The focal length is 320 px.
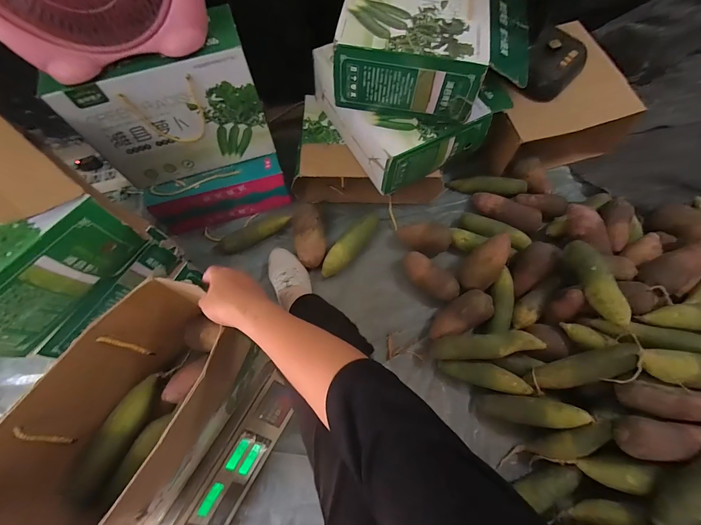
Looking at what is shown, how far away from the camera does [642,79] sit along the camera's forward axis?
3.378ft

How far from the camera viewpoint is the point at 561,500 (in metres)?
0.654

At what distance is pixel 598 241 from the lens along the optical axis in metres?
0.769

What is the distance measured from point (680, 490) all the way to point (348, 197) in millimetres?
887

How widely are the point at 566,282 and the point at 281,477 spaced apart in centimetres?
79.4

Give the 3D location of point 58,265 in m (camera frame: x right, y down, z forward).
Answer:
(-0.403, 0.004, 0.445)

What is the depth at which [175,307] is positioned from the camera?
0.518 metres

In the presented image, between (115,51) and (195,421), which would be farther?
(115,51)

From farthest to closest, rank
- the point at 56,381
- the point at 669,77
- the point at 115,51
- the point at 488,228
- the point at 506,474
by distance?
the point at 669,77
the point at 488,228
the point at 506,474
the point at 115,51
the point at 56,381

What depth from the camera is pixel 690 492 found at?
0.525 m

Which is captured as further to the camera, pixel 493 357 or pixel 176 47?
pixel 493 357

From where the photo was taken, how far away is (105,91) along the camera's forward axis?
577 mm

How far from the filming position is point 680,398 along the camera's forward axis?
56.0 cm

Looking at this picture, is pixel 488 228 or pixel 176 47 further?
pixel 488 228

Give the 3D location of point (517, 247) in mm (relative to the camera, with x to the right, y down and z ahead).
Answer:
(411, -38, 797)

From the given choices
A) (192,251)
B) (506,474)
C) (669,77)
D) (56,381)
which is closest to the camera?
(56,381)

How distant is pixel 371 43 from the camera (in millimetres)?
559

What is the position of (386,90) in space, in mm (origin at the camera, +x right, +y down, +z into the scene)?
(69, -331, 624)

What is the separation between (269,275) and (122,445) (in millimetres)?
421

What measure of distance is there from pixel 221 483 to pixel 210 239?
59.2cm

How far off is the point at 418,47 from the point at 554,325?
64.7 centimetres

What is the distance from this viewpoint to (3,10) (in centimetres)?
46.2

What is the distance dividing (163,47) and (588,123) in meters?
1.023
